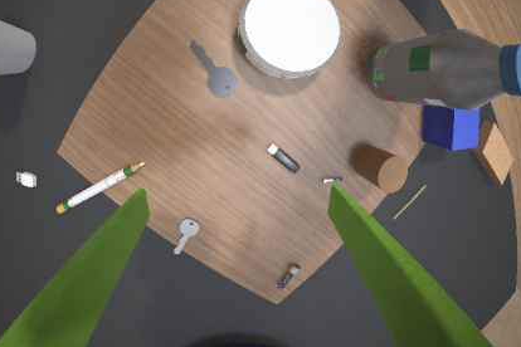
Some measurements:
[request] Relative to the gripper's current aim, how far over and up or down is the key at (186, 231)?
(A) right by 5.1 cm, down by 9.5 cm (B) left by 5.1 cm, up by 9.5 cm (C) right by 5.1 cm, up by 9.5 cm (D) left by 5.1 cm, down by 9.5 cm
[reply] (D)
[request] How far across, left or right, is the bolt at (288, 274) from the jaws?
(A) right by 5.8 cm (B) left by 5.8 cm
[reply] (A)
[request] left or right of the jaws: the pencil at (98, 187)
(A) right (B) left
[reply] (B)
[request] Determine whether the cylinder at (380, 167) is within 22 cm of the end-effector fingertips.
(A) No (B) Yes
[reply] (B)
[request] Relative to my gripper, is the bottle on the left or the right?
(A) right (B) left
[reply] (A)
[request] Which way should you move, and how far in each direction, so you point directly at the key at (217, 74)?
(A) left by 1.8 cm, down by 5.6 cm (B) left by 1.8 cm, up by 5.6 cm
[reply] (B)
[request] What depth would a depth sensor at the camera report for the key at (217, 74)?
(A) 78.5 cm (B) 21.7 cm (C) 41.3 cm (D) 11.4 cm
[reply] (B)
[request] In this picture, how far from the camera is the key at (186, 231)?
(A) 14.0 cm (B) 25.3 cm
[reply] (B)
